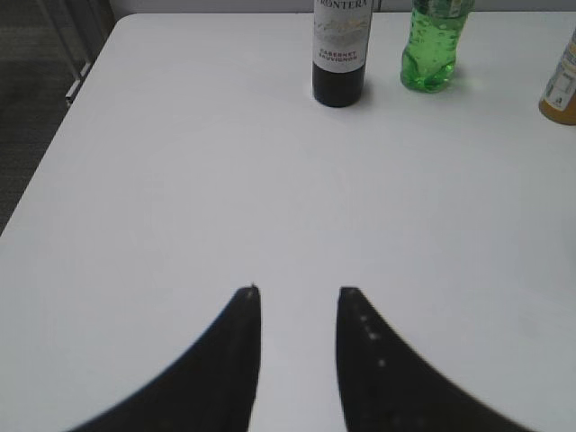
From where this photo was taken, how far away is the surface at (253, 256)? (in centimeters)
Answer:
About 41.1 centimeters
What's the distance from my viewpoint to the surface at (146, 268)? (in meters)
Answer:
About 0.409 meters
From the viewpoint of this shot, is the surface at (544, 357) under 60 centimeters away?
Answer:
Yes
